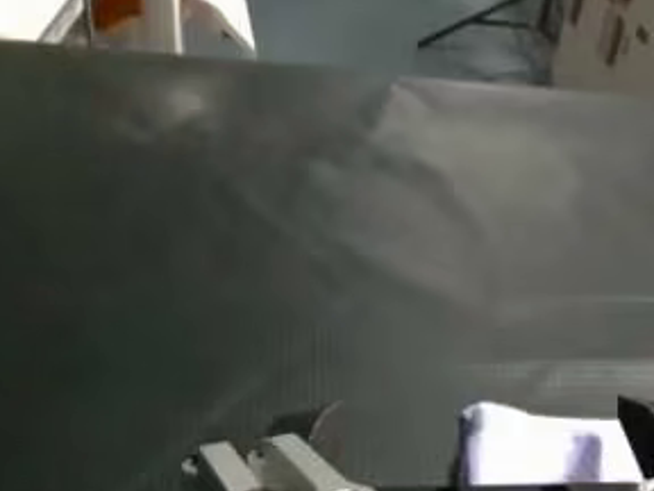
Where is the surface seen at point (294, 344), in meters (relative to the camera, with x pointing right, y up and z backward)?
(-0.010, -0.033, -0.255)

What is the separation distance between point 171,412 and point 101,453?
0.071 feet

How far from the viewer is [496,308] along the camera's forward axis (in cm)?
27.0

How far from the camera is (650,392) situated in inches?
9.48

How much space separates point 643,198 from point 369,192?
0.417 ft

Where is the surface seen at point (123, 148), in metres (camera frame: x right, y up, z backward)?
(-0.084, 0.041, -0.336)

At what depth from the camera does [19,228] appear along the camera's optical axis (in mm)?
295

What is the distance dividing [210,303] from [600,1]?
1.51 metres

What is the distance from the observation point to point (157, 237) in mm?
294

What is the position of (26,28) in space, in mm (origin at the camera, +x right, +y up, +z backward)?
(-164, 121, -447)

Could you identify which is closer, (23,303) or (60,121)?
(23,303)

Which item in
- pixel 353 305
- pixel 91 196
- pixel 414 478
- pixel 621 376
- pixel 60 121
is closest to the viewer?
pixel 414 478

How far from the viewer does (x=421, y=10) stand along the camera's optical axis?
2461mm

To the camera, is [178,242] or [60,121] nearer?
[178,242]

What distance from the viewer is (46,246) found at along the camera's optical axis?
0.29 meters

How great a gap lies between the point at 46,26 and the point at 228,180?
21.3 centimetres

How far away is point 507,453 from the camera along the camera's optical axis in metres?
0.22

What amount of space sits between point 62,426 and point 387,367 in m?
0.10

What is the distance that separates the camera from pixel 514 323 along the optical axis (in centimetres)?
26.4

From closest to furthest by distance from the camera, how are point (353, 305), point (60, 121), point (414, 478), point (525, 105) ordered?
point (414, 478) < point (353, 305) < point (60, 121) < point (525, 105)

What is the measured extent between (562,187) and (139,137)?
18.8 centimetres

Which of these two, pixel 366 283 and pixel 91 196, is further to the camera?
pixel 91 196

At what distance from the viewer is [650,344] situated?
0.844ft
